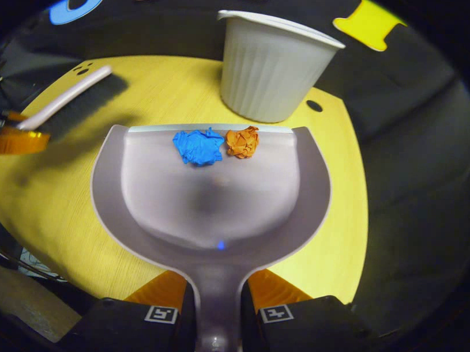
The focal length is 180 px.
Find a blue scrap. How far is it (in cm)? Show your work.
Pixel: (198, 144)
Edge pixels: (178, 150), (221, 144)
Size in the image = sqrt((221 - 178)^2 + (150 - 144)^2) = 43 px
Real size ≈ 4.1 cm
Distance = focal length * real size / size in the image = 180 * 4.1 / 43 = 17.2 cm
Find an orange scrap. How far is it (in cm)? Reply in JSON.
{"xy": [241, 140], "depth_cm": 17.3}
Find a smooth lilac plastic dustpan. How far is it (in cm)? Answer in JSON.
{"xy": [215, 219], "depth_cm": 16.7}
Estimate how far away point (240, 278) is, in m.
0.106
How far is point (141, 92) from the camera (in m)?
0.332
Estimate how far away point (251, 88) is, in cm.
24.6
